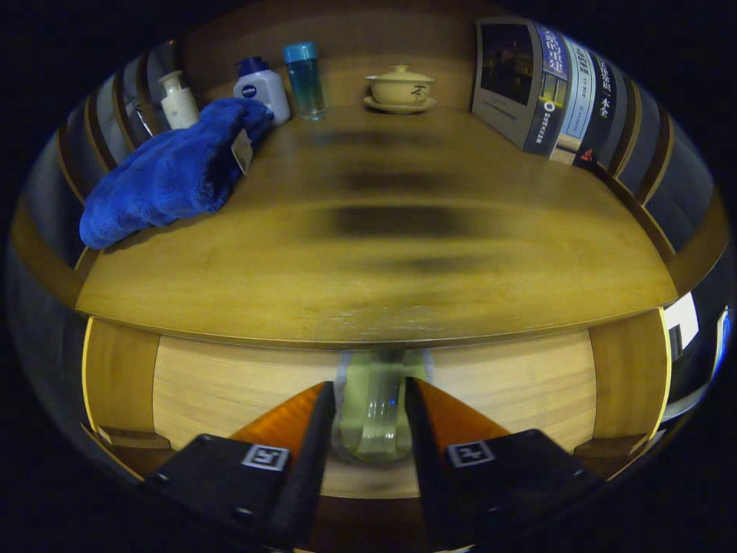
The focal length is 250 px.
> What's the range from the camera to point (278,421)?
about 8.6 centimetres
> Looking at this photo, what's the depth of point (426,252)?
about 11.7 centimetres
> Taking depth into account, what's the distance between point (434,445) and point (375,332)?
about 5.5 centimetres
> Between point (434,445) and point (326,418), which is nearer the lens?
point (434,445)
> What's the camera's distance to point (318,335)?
about 9.7 centimetres
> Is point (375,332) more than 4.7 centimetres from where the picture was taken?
yes
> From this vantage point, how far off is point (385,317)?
about 10.0 centimetres
